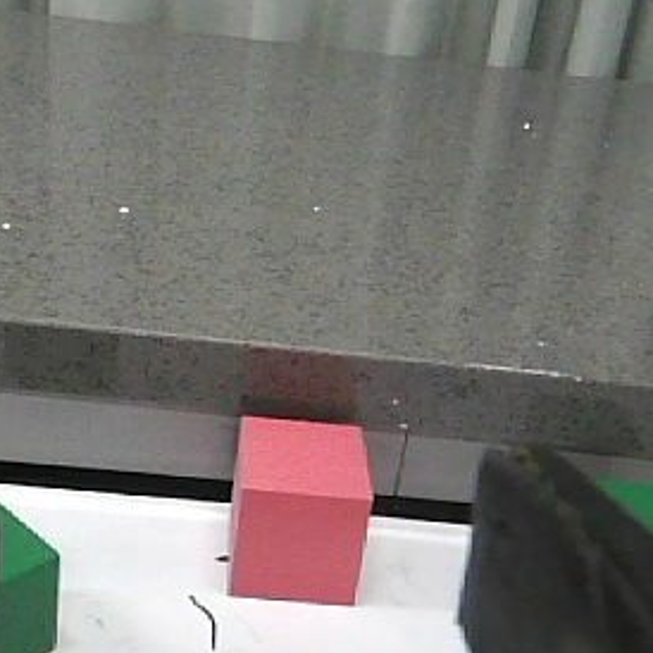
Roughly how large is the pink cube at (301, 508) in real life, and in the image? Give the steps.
Real span ≈ 8.2 cm
Endpoints: (293, 600), (309, 422)
Span in the image = √((309 - 293)² + (600 - 422)²) = 179 px
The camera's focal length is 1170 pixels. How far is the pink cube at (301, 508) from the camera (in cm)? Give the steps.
Distance = focal length × real span / span in the image = 1170 × 8.2 / 179 = 53.6 cm
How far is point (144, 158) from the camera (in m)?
0.79
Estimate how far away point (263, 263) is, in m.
0.66
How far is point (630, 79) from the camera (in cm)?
120.4
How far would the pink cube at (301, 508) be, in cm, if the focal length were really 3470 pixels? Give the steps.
Distance = focal length × real span / span in the image = 3470 × 8.2 / 179 = 159.0 cm
